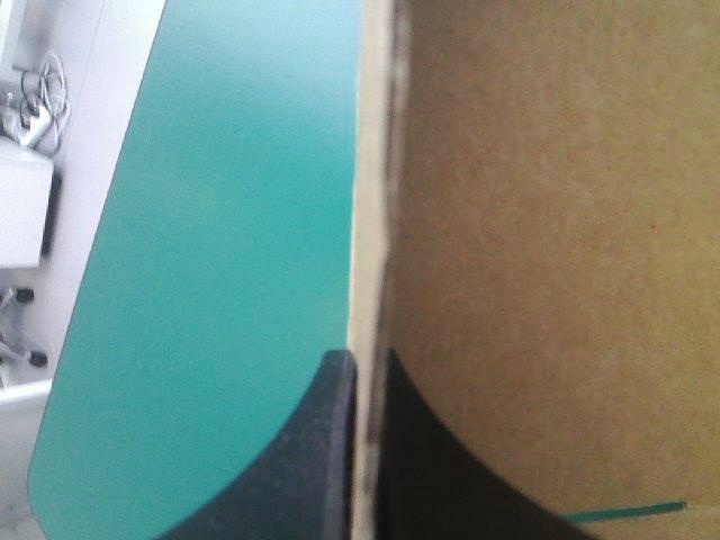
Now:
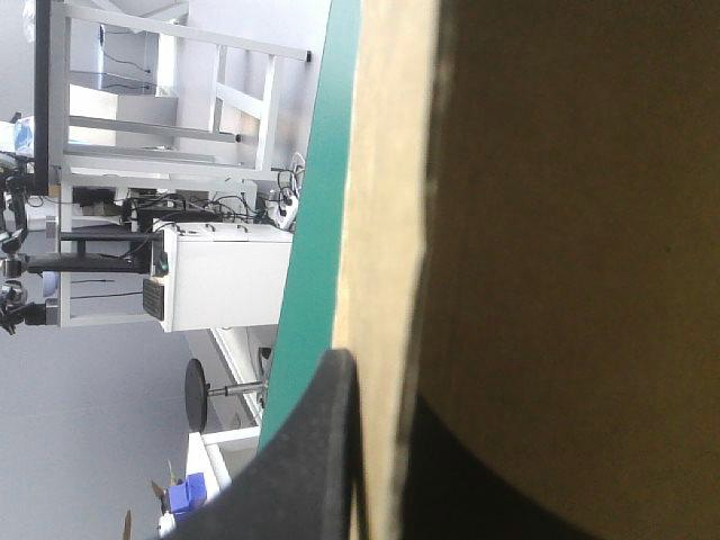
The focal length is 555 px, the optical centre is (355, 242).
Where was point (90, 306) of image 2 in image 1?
out of view
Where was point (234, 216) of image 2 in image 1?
out of view
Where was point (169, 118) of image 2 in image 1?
out of view
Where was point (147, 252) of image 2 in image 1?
out of view
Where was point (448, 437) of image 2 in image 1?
on the gripper
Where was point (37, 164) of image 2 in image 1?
out of view
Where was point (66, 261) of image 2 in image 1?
out of view
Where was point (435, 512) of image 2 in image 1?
on the gripper
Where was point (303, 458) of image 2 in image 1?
on the gripper
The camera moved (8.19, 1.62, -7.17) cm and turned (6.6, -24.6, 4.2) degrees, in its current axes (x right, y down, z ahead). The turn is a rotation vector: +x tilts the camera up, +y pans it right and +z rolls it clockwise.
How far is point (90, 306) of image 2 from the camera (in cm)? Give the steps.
In image 1: out of view, so can't triangulate
Estimated depth ≈ 289.1 cm
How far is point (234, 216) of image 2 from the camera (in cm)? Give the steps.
In image 1: out of view, so can't triangulate
Estimated depth ≈ 280.9 cm
